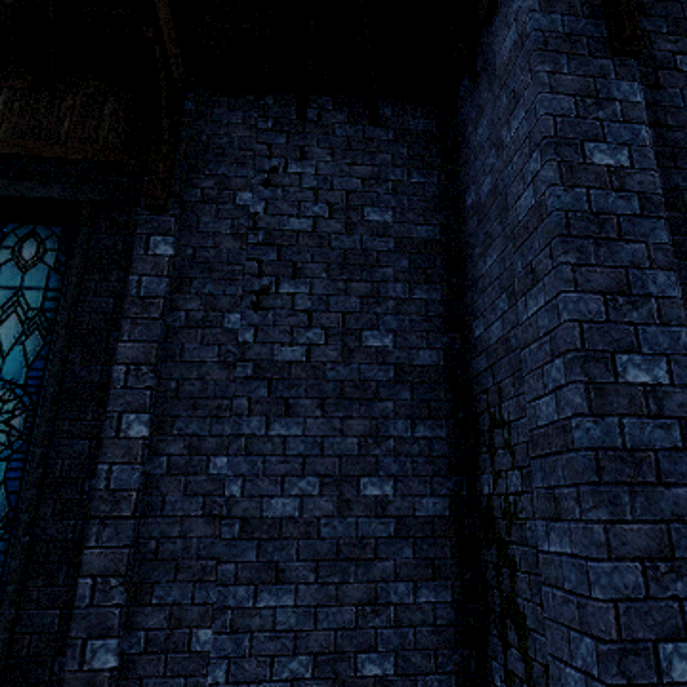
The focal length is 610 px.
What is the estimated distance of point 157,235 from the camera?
6.91m

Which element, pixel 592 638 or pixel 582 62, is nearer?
pixel 592 638

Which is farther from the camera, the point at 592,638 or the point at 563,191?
the point at 563,191

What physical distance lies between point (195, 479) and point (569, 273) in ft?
14.1

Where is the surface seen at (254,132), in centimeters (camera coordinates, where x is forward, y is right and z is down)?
(741, -109, -264)

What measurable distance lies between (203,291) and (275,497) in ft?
7.61

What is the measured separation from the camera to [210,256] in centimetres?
698

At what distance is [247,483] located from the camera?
6444 millimetres

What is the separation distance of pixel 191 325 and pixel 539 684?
14.9ft

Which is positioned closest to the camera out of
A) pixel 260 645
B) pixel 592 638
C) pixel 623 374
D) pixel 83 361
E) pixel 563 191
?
pixel 592 638

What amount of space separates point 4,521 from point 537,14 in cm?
677

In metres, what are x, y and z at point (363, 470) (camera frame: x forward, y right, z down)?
(6.56, 0.23, 1.27)

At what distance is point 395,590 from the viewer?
249 inches

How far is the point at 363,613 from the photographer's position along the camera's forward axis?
6.26 metres

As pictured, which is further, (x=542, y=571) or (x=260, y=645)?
(x=260, y=645)

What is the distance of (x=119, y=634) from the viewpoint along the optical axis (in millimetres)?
6017

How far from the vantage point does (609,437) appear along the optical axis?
3.46 m

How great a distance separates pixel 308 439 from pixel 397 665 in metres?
2.23

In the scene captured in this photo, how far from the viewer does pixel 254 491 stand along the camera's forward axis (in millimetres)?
6432

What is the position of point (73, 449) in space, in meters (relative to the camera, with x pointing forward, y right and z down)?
(6.59, -2.68, 1.01)

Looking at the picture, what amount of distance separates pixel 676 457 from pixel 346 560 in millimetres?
3715

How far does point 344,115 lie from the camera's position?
24.9 feet

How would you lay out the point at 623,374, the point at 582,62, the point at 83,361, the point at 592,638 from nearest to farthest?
1. the point at 592,638
2. the point at 623,374
3. the point at 582,62
4. the point at 83,361
